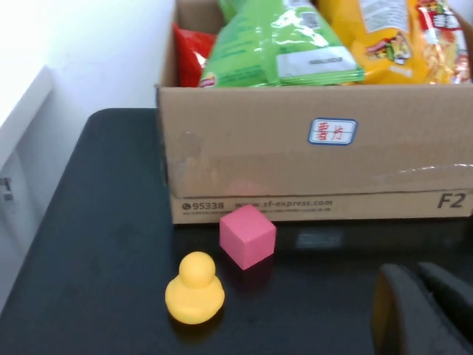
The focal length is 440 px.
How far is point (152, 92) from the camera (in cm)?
61.8
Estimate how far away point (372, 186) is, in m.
0.408
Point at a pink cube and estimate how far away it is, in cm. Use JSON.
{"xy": [247, 236], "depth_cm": 37.4}
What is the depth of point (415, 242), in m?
0.419
